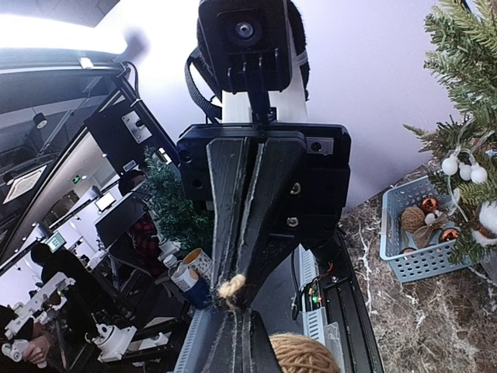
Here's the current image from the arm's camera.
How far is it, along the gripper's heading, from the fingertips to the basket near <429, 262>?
Approx. 202 millimeters.

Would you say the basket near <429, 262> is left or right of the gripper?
Right for the basket near <429, 262>.

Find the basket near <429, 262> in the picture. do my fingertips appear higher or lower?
The fingertips are lower in the picture.

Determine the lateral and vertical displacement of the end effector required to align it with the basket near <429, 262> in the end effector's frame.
Move 306 millimeters to the right and 175 millimeters down.

